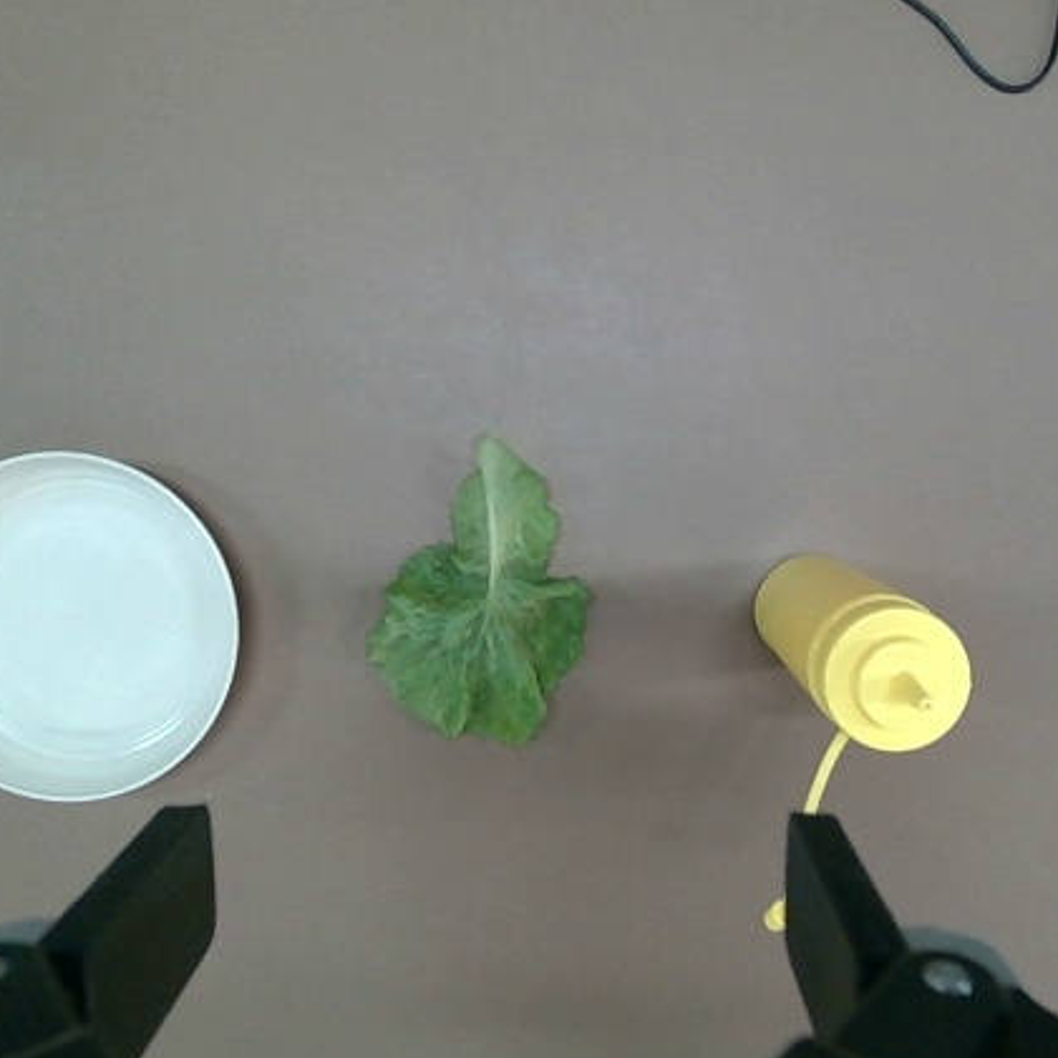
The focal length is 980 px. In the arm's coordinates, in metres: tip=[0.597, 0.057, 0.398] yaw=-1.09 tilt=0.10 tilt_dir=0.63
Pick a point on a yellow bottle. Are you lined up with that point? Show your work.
Yellow bottle: pixel (877, 661)
Where the gripper would land: (558, 577)
Offset right in the image ≈ 0.133 m
Offset up in the image ≈ -0.018 m
Image right, in the arm's axes = (cos(yaw), sin(yaw)) = (cos(-1.09), sin(-1.09)) = (0.462, -0.887)
Image up, in the arm's axes = (-sin(yaw), cos(yaw)) = (0.887, 0.462)
Move = offset right × image right + offset up × image up = 0.133 × (0.462, -0.887) + (-0.018) × (0.887, 0.462) = (0.045, -0.126) m
Target = tip + move = (0.597, 0.057) + (0.045, -0.126) = (0.642, -0.069) m
Length of the move = √(0.045² + (-0.126)²) = 0.134 m
Lined up (within 0.02 m)? 0.134 ≥ 0.02, so no
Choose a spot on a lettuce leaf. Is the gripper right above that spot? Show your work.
Lettuce leaf: pixel (474, 643)
Where the gripper would land: (558, 577)
Offset right in the image ≈ -0.048 m
Offset up in the image ≈ -0.037 m
Image right, in the arm's axes = (cos(yaw), sin(yaw)) = (cos(-1.09), sin(-1.09)) = (0.462, -0.887)
Image up, in the arm's axes = (-sin(yaw), cos(yaw)) = (0.887, 0.462)
Move = offset right × image right + offset up × image up = -0.048 × (0.462, -0.887) + (-0.037) × (0.887, 0.462) = (-0.055, 0.025) m
Target = tip + move = (0.597, 0.057) + (-0.055, 0.025) = (0.542, 0.082) m
Length of the move = √((-0.055)² + 0.025²) = 0.060 m
Lined up (within 0.02 m)? 0.060 ≥ 0.02, so no
